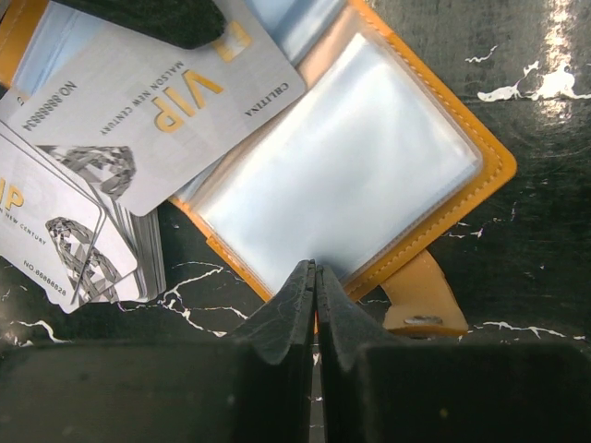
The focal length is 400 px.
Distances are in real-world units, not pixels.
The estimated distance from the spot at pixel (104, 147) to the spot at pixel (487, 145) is 13 centimeters.
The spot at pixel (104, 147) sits 15 centimeters from the camera.
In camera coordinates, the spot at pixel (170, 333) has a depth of 19 centimeters.
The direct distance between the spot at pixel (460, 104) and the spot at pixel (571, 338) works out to 9 centimeters.
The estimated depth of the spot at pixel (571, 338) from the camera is 13 centimeters.
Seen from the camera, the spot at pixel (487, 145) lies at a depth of 12 centimeters.
